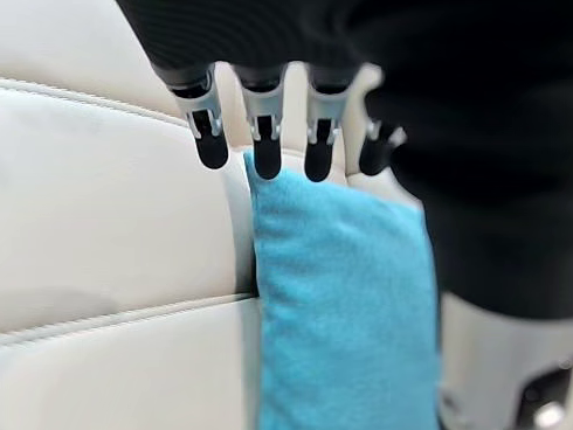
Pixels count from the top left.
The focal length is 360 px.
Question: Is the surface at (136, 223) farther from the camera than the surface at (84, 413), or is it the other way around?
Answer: The surface at (136, 223).

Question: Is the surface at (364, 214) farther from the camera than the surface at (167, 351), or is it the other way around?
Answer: The surface at (364, 214).

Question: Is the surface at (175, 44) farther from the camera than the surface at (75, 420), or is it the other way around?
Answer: The surface at (75, 420).

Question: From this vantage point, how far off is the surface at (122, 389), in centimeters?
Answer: ~28.7 centimetres.

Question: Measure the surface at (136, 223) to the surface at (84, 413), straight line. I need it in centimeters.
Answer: ~14.6 centimetres.

